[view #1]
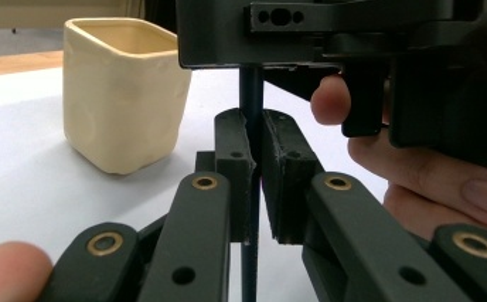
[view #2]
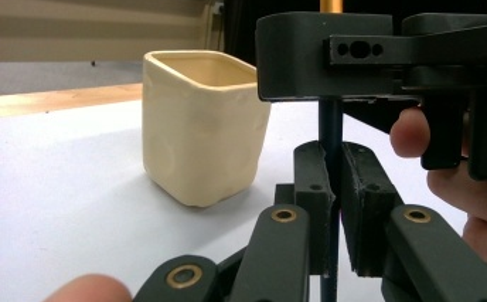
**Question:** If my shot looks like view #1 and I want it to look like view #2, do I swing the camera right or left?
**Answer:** left

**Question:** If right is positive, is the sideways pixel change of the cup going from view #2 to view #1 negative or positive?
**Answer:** negative

